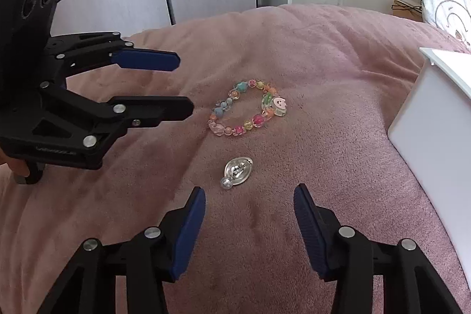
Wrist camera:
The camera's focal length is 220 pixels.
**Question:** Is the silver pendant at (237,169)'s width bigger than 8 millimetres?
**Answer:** yes

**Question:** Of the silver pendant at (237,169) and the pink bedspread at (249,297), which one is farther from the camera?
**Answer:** the silver pendant

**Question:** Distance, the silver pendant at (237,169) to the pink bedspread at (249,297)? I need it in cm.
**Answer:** about 9.5 centimetres

